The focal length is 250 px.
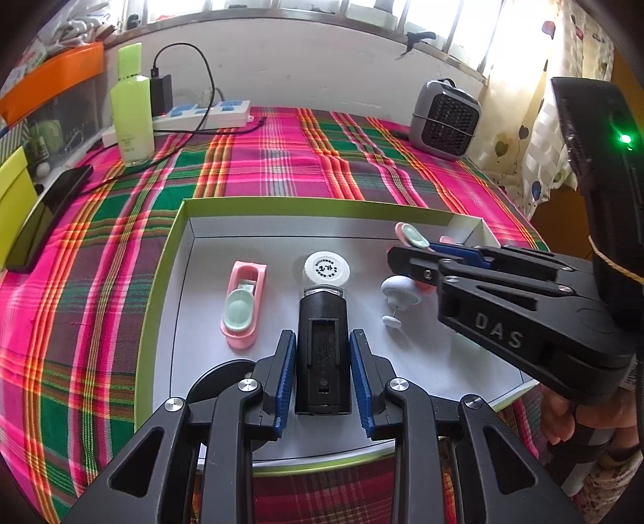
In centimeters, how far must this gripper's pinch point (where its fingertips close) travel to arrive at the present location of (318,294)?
2.5

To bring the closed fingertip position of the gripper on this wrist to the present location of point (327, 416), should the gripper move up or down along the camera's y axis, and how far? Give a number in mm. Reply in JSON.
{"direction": "down", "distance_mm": 36}

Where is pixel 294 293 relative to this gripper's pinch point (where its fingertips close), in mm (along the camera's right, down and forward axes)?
(-16, -23, 20)

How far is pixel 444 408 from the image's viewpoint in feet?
0.221

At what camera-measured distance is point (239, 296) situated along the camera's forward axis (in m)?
0.118

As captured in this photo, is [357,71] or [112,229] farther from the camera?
[357,71]

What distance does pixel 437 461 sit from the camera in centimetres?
4.4

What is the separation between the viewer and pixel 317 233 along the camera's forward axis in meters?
0.177

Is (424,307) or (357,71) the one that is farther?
(357,71)

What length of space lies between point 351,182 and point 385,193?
1.47 inches

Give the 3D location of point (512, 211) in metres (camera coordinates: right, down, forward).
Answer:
(0.322, -0.106, 0.317)

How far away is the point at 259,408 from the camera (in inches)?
2.80

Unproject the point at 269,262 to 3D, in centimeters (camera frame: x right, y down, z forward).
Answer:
(-3.4, -0.8, 16.1)

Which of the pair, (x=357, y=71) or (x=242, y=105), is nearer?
(x=242, y=105)

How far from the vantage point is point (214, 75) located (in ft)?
1.146

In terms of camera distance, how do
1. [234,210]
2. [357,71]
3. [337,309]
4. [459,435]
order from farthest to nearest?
[357,71], [234,210], [337,309], [459,435]

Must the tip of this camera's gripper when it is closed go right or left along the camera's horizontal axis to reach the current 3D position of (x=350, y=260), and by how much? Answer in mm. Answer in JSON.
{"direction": "right", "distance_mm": 21}

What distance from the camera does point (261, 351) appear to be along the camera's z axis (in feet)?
0.411

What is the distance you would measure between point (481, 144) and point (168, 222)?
0.752m

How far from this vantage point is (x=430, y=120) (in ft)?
1.028

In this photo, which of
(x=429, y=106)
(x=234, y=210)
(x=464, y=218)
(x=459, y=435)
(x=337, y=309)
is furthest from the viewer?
(x=429, y=106)

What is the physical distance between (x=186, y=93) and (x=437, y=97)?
18.80 inches

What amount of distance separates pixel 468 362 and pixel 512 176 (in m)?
0.713

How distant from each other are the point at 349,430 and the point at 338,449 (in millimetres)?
12

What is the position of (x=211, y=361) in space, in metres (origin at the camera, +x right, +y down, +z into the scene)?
(-0.058, 0.046, 0.116)

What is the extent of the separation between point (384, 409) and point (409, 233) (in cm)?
11.4

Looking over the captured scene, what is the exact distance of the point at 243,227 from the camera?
16.2 cm
